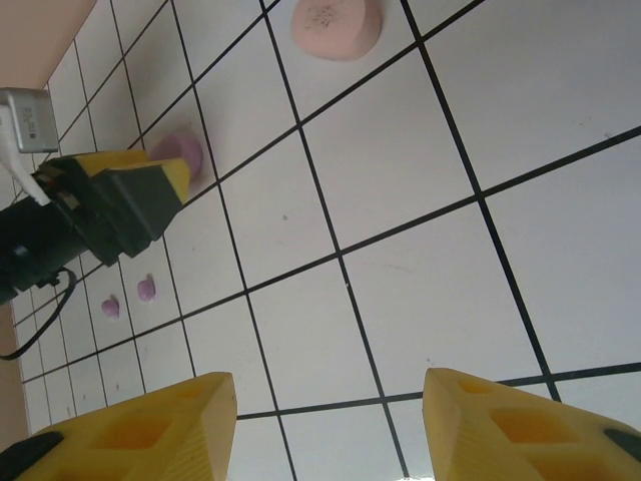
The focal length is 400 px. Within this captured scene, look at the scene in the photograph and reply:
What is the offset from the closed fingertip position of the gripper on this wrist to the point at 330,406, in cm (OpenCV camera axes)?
(0.5, 8.1, 18.9)

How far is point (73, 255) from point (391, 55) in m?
0.272

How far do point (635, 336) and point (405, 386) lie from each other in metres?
0.123

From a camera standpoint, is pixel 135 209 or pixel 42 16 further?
pixel 42 16

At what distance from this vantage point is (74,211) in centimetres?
27.7

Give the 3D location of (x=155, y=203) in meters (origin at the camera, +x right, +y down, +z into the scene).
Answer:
(-0.130, -0.032, 0.313)

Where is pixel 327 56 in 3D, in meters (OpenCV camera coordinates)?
(0.004, -0.122, 0.255)

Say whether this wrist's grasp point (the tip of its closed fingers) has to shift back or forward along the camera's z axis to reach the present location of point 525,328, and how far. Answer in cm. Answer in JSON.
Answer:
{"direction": "forward", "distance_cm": 11.2}

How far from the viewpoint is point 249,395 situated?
13.07 inches

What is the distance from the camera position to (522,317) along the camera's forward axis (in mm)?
206

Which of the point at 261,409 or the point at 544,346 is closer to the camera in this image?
the point at 544,346

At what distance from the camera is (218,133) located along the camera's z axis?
1.136 feet

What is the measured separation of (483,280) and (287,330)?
0.496ft

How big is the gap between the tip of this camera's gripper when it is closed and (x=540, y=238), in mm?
157

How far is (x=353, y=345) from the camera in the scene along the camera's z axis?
0.883ft

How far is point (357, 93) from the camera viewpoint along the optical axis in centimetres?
26.2

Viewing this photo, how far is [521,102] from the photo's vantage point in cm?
20.3

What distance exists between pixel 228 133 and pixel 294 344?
0.185 m

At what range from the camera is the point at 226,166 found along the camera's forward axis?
0.341 m

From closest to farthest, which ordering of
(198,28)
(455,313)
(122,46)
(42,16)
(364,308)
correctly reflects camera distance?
(455,313) < (364,308) < (198,28) < (122,46) < (42,16)

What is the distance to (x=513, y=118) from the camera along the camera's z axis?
0.205m

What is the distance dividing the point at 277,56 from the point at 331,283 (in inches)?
6.99

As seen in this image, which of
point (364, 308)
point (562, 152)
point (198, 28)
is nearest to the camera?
point (562, 152)

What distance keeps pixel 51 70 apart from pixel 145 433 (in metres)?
0.667

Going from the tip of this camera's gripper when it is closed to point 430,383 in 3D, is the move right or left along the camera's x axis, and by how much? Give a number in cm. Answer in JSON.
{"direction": "right", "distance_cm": 2.2}

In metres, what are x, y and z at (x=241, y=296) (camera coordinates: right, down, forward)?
(-0.066, 0.043, 0.335)

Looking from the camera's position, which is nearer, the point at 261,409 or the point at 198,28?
the point at 261,409
